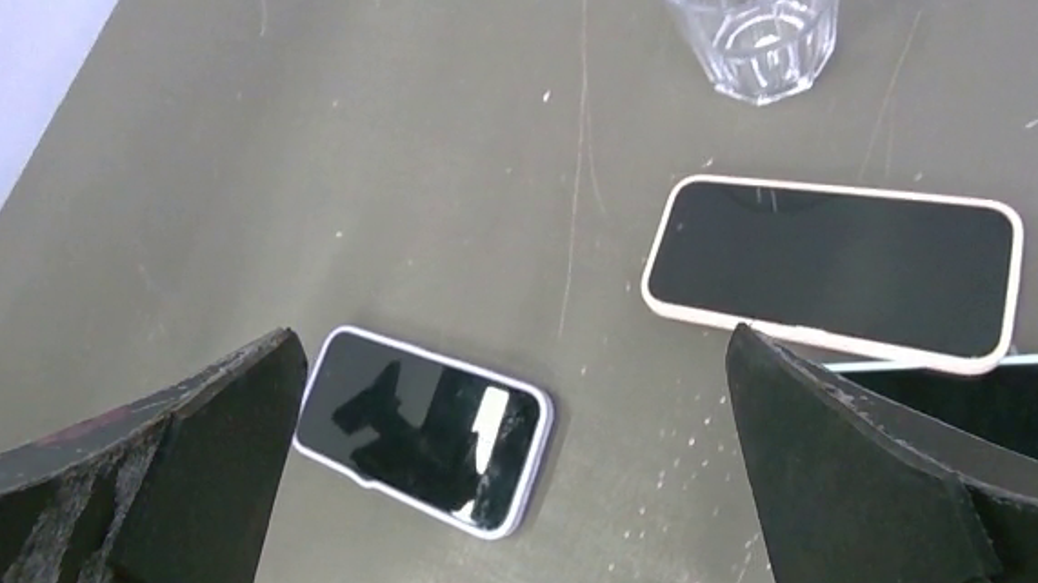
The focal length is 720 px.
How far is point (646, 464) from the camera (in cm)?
33.0
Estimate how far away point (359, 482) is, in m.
0.377
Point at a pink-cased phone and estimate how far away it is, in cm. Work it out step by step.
Location: (831, 266)
Edge pixels: (652, 241), (1019, 294)
Span in the image = sqrt((1019 - 652)**2 + (294 - 241)**2) = 371 px
Actual span ~ 15.3 cm
Distance from the camera = focal length * actual span / span in the image = 720 * 15.3 / 371 = 29.7 cm
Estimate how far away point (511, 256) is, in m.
0.401
